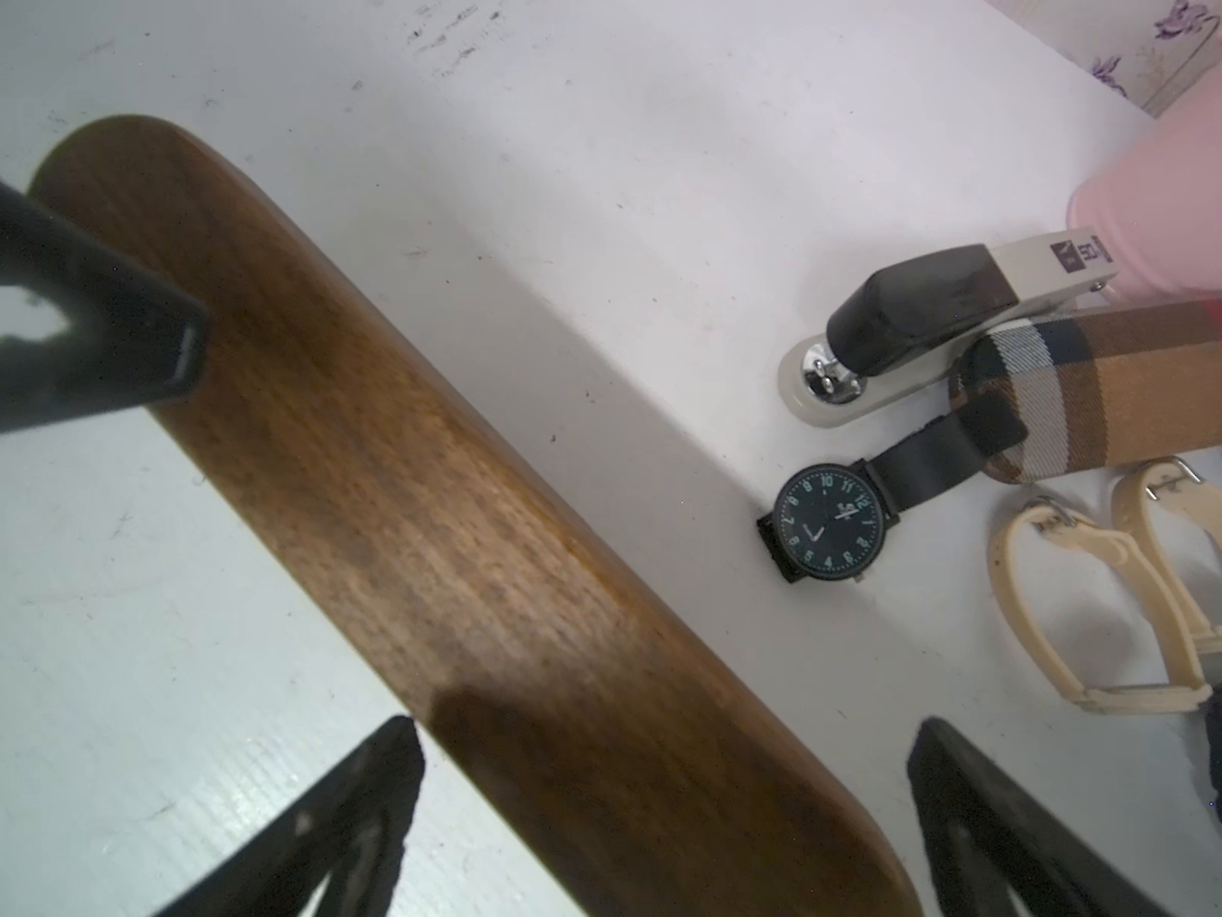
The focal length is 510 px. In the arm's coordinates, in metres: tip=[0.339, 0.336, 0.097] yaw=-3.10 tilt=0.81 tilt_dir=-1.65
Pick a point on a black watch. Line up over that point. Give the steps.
Black watch: at (838, 504)
Where the gripper would land: (658, 746)
Error right in the picture ≈ 0.076 m
Error up in the picture ≈ 0.064 m
Picture right, in the arm's axes = (cos(yaw), sin(yaw)) = (cos(-3.10), sin(-3.10)) = (-0.999, -0.042)
Picture up, in the arm's axes = (-sin(yaw), cos(yaw)) = (0.042, -0.999)
Move = error right × picture right + error up × picture up = 0.076 × (-0.999, -0.042) + 0.064 × (0.042, -0.999) = (-0.073, -0.067) m
Target = tip + move = (0.339, 0.336) + (-0.073, -0.067) = (0.266, 0.269) m
Distance to move = √((-0.073)² + (-0.067)²) = 0.099 m
Lined up before the move (within 0.02 m)? 0.099 ≥ 0.02, so no
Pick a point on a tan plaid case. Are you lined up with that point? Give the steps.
Tan plaid case: at (1128, 383)
Where the gripper would land: (658, 746)
Error right in the picture ≈ 0.188 m
Error up in the picture ≈ 0.107 m
Picture right, in the arm's axes = (cos(yaw), sin(yaw)) = (cos(-3.10), sin(-3.10)) = (-0.999, -0.042)
Picture up, in the arm's axes = (-sin(yaw), cos(yaw)) = (0.042, -0.999)
Move = error right × picture right + error up × picture up = 0.188 × (-0.999, -0.042) + 0.107 × (0.042, -0.999) = (-0.183, -0.115) m
Target = tip + move = (0.339, 0.336) + (-0.183, -0.115) = (0.156, 0.221) m
Distance to move = √((-0.183)² + (-0.115)²) = 0.216 m
Lined up (within 0.02 m)? 0.216 ≥ 0.02, so no
